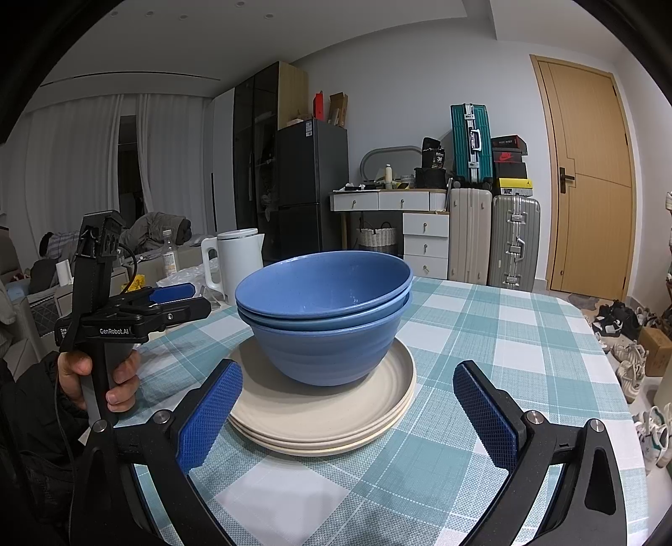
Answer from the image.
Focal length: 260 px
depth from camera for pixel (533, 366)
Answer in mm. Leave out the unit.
280
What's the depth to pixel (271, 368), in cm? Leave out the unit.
29.4
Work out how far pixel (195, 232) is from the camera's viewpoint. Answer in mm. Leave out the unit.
3413
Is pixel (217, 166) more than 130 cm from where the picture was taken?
Yes
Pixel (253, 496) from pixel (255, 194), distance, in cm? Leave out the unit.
348.1
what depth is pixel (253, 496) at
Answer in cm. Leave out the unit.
14.2
